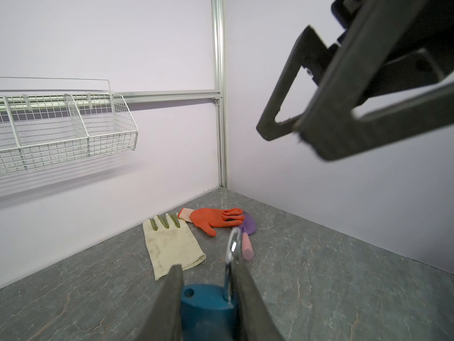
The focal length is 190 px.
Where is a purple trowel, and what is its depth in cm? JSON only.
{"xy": [249, 224], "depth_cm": 58.0}
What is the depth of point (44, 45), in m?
0.439
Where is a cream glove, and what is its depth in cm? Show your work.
Position in the image: (170, 248)
Edges: (147, 251), (193, 234)
Span in pixels = √((193 − 147)² + (251 − 234)²) = 49 px
Real span ≈ 13.1 cm
Distance = focal length × real span ÷ span in pixels = 190 × 13.1 ÷ 49 = 50.8 cm
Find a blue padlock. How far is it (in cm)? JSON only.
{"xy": [206, 310], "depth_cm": 6.6}
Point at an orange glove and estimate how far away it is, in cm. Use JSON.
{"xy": [212, 219], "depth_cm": 61.0}
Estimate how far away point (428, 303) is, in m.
0.349
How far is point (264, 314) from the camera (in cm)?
6.5
